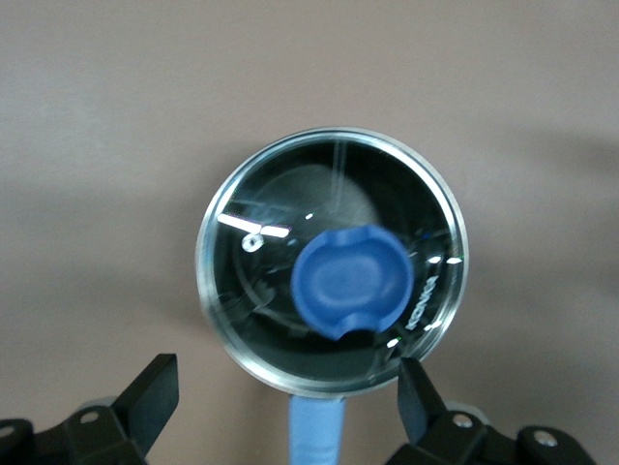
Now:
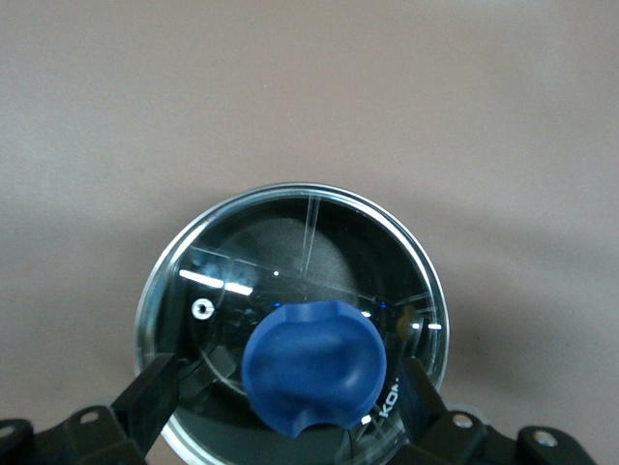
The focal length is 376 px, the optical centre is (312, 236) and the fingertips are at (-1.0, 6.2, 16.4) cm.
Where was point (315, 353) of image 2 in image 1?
[353, 269]
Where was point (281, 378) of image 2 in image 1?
[325, 291]
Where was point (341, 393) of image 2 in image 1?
[376, 302]
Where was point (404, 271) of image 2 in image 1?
[426, 208]
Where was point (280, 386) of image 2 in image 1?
[324, 298]
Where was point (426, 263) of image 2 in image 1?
[448, 200]
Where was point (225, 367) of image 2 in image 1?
[265, 296]
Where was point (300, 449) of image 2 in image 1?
[338, 362]
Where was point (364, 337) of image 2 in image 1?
[394, 255]
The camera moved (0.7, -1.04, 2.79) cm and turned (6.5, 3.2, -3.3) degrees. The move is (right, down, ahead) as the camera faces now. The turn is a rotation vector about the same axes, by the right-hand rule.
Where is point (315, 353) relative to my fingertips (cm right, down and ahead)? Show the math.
Same point in image 1: (353, 269)
Lens distortion: small
Without the rotation = (353, 269) rotated by (-6.5, -3.2, 3.3) degrees = (329, 314)
Parallax in y = 314 - 353 = -39 px
Pixels from centre = 314 - 236 = 78 px
Depth = (focal length * move down - pixels from centre * move ahead) / parallax = (376 * (-1.04) - 78 * 2.79) / (-39) = (-391.04 - 217.62) / (-39) = -608.66 / (-39) = 15.6 cm
Right of the camera = (x - centre x) * depth / focal length = (315 - 312) * 15.6 / 376 = 0.1 cm
Down from the camera = (y - centre y) * depth / focal length = (353 - 236) * 15.6 / 376 = 4.9 cm
From the fingertips = (right, down, depth) - fingertips = (0.1, 4.9, 15.6) - (-1.0, 6.2, 16.4) = (1.1, -1.3, -0.8) cm
Between the fingers? maybe
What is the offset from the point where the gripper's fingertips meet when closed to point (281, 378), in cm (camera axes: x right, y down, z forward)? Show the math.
Same point in image 1: (325, 291)
Lens distortion: small
Without the rotation = (325, 291) rotated by (-6.5, -3.2, 3.3) degrees = (300, 336)
Parallax in y = 336 - 378 = -42 px
Pixels from centre = 336 - 236 = 100 px
Depth = (focal length * move down - pixels from centre * move ahead) / parallax = (376 * (-1.04) - 100 * 2.79) / (-42) = (-391.04 - 279) / (-42) = -670.04 / (-42) = 16.0 cm
Right of the camera = (x - centre x) * depth / focal length = (281 - 312) * 16.0 / 376 = -1.3 cm
Down from the camera = (y - centre y) * depth / focal length = (378 - 236) * 16.0 / 376 = 6.0 cm
From the fingertips = (right, down, depth) - fingertips = (-1.3, 6.0, 16.0) - (-1.0, 6.2, 16.4) = (-0.3, -0.2, -0.4) cm
Between the fingers? yes
